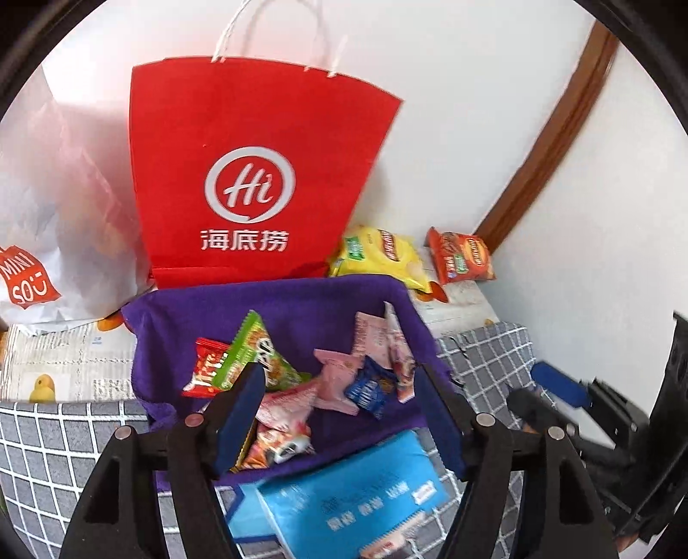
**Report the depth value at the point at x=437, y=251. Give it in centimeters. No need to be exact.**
51 cm

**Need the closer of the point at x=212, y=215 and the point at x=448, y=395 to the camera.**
the point at x=448, y=395

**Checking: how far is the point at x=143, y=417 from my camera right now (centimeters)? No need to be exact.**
19 cm

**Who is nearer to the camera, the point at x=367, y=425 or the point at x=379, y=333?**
the point at x=367, y=425

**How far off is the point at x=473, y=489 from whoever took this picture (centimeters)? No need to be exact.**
5 cm

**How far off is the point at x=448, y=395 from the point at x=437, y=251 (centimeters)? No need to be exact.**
47 cm

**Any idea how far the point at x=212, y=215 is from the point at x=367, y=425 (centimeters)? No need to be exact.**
27 cm

